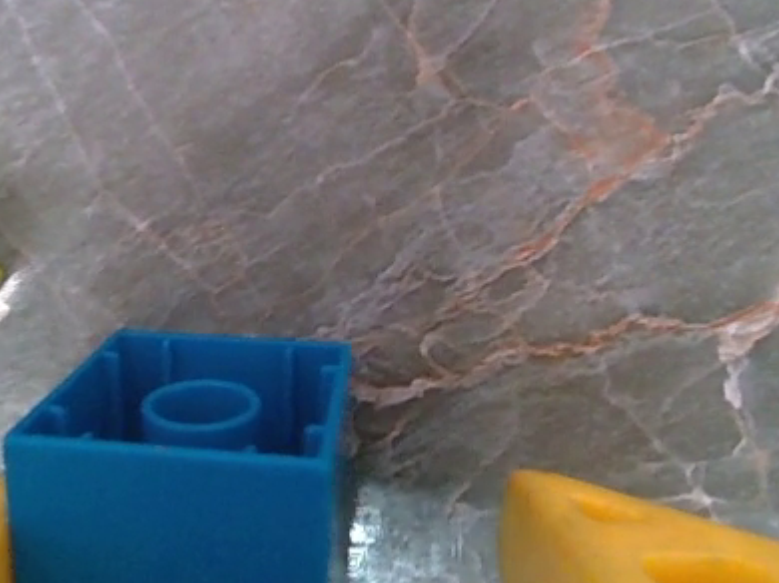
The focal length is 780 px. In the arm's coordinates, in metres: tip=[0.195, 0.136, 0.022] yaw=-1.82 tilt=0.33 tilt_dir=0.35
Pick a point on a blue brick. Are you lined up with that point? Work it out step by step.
Blue brick: pixel (178, 540)
Where the gripper would land: (282, 508)
Offset right in the picture ≈ -0.005 m
Offset up in the picture ≈ 0.010 m (measured in the arm's xy plane; from this camera angle, the point appears below the landing spot)
Picture right, in the arm's axes = (cos(yaw), sin(yaw)) = (cos(-1.82), sin(-1.82)) = (-0.247, -0.969)
Picture up, in the arm's axes = (-sin(yaw), cos(yaw)) = (0.969, -0.247)
Move = offset right × picture right + offset up × picture up = -0.005 × (-0.247, -0.969) + 0.010 × (0.969, -0.247) = (0.011, 0.002) m
Goal = tip + move = (0.195, 0.136) + (0.011, 0.002) = (0.206, 0.138) m
Distance to move = √(0.011² + 0.002²) = 0.011 m
Lined up (within 0.02 m)? 0.011 < 0.02, so yes
